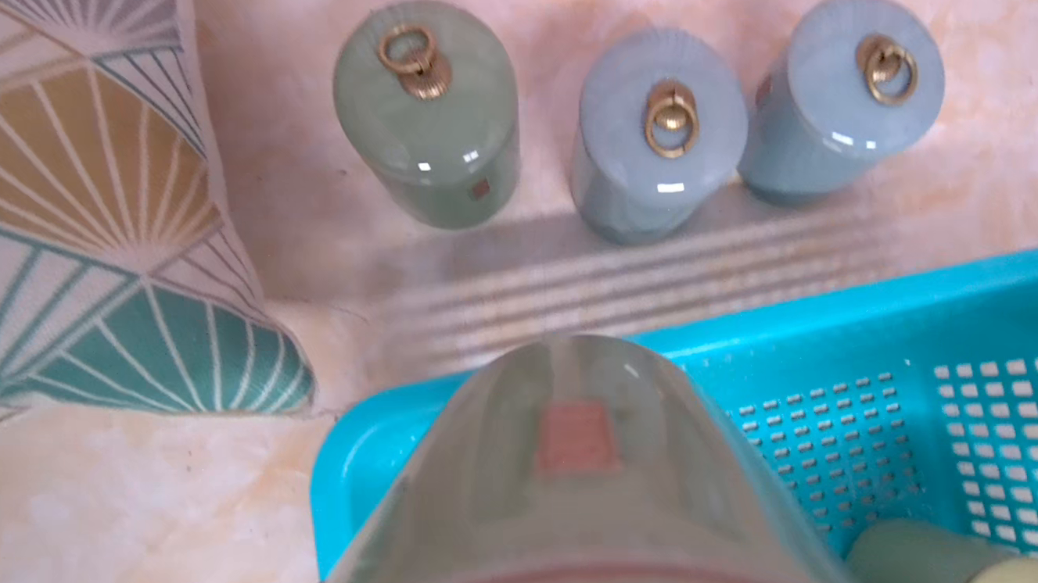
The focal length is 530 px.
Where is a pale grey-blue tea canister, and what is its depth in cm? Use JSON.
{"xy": [852, 90], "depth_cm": 25.2}
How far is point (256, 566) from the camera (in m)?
0.28
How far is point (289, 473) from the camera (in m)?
0.29
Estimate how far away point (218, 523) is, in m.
0.28
